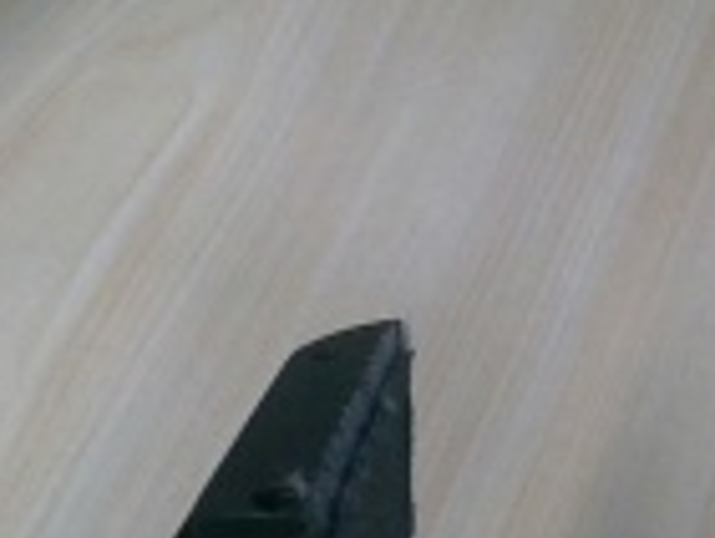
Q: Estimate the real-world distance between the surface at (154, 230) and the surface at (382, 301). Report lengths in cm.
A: 4.7 centimetres
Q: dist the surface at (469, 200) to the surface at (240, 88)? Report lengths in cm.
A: 5.6 centimetres
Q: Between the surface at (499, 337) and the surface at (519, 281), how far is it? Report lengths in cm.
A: 1.2 centimetres
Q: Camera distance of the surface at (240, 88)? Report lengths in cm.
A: 23.8 centimetres
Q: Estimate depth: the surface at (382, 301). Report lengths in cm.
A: 20.3 centimetres
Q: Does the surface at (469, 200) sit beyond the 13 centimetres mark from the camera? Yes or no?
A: Yes
